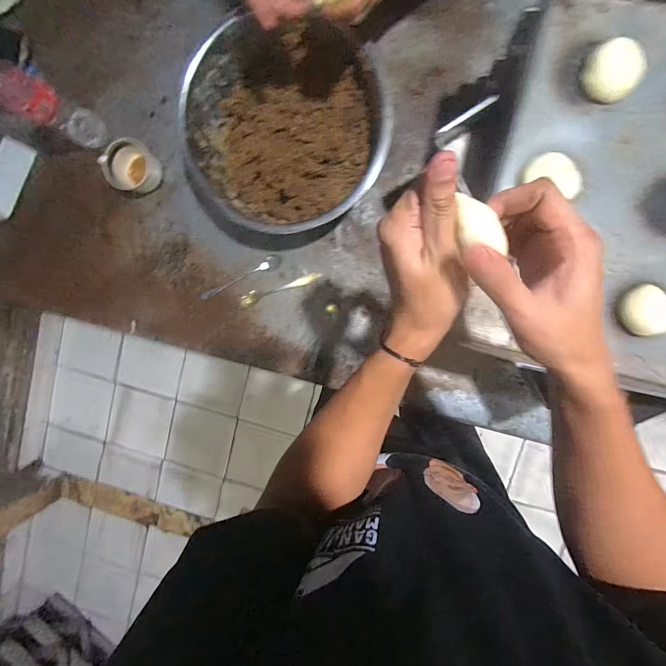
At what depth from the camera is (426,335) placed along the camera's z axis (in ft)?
0.92

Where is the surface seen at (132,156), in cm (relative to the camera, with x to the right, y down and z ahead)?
(-39.9, -35.0, 69.0)

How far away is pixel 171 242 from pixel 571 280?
0.74 m

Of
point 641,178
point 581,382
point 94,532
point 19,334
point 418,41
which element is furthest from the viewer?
point 94,532

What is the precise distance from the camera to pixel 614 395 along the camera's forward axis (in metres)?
0.26

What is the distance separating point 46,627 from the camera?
179.7 centimetres

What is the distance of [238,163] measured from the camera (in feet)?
2.22

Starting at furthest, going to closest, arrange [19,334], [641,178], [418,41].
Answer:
1. [19,334]
2. [418,41]
3. [641,178]

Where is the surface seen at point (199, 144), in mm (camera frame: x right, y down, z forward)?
(-243, -342, 629)

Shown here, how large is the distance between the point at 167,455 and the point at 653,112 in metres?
1.90

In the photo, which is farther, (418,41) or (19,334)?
(19,334)

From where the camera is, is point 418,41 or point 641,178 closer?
point 641,178

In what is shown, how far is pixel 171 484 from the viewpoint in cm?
168.5

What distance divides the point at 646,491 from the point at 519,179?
1.161 ft

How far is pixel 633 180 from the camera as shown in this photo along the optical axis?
411mm

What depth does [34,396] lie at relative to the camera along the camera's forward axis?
1.67 m

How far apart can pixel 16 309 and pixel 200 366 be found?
0.78m

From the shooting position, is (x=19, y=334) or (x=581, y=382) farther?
(x=19, y=334)

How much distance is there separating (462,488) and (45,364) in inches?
78.10

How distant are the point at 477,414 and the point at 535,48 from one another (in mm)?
589

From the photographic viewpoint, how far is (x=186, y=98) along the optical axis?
23.54 inches

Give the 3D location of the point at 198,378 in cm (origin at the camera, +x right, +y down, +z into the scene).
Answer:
(-61.0, 20.8, 157.7)

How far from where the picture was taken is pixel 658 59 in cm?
38.8
